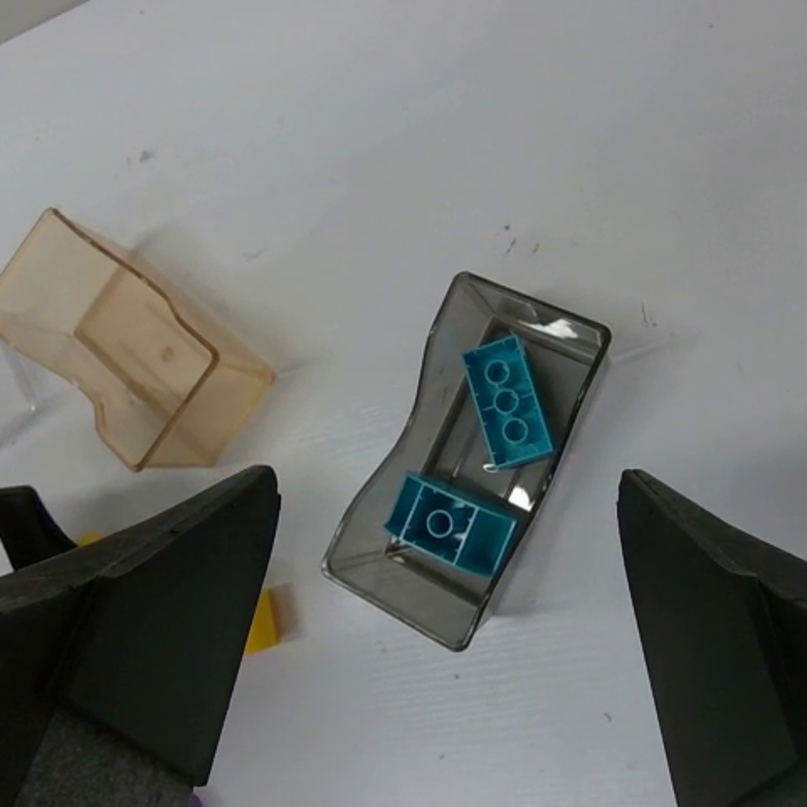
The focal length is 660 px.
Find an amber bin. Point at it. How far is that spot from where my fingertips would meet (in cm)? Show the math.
Where the fingertips would meet: pixel (444, 483), depth ≈ 14.9 cm
Amber bin: pixel (128, 362), depth ≈ 43.6 cm
Forward = object depth − fingertip depth = 43.6 − 14.9 = 28.7 cm
Right of the fingertips ≈ -22.2 cm
Down from the fingertips ≈ -4.3 cm
Total distance = √(forward² + right² + down²) = √(28.7² + (-22.2)² + (-4.3)²) = 36.5 cm
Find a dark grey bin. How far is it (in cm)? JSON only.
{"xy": [400, 454], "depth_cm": 33.8}
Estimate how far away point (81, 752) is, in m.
0.077
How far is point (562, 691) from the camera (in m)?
0.338
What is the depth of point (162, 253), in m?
0.441
